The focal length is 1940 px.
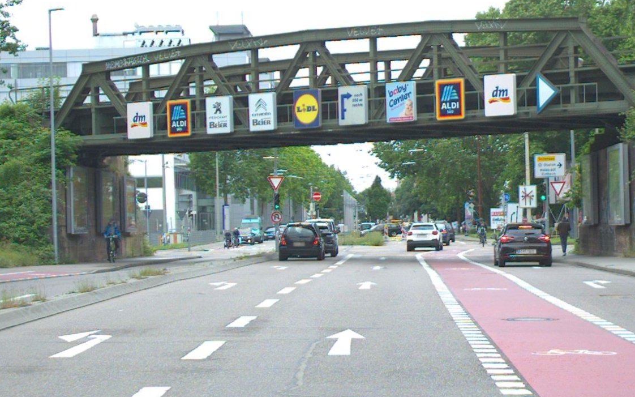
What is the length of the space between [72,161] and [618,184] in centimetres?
2235

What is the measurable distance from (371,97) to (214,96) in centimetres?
825

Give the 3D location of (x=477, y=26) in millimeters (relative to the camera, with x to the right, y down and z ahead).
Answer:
(5895, -6287, 71360)

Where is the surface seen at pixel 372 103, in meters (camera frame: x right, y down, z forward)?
(2.10, -3.59, 73.99)

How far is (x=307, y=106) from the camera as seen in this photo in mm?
77533

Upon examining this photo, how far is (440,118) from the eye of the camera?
72210mm

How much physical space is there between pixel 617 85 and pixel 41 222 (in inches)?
933

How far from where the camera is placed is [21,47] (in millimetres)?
59565

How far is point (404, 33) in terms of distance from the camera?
7342 cm

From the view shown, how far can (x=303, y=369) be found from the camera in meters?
18.9

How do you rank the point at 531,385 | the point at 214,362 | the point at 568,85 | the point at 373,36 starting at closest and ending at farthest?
the point at 531,385 < the point at 214,362 < the point at 568,85 < the point at 373,36

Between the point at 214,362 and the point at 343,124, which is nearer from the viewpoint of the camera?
the point at 214,362

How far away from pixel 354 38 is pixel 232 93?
21.1ft

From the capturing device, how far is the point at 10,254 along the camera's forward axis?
7113cm

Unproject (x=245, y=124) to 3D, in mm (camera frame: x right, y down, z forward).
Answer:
(-2876, -2916, 77659)

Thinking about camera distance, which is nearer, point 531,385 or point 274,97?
point 531,385

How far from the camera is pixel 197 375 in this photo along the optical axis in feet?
60.2

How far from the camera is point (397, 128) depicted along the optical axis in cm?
7350

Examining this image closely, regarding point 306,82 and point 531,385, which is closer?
point 531,385

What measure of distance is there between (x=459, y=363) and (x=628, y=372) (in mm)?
1909

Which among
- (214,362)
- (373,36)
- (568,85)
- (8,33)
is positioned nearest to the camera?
(214,362)

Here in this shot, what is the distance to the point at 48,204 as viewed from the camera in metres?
77.9

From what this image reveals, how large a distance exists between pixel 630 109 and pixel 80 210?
24.4m
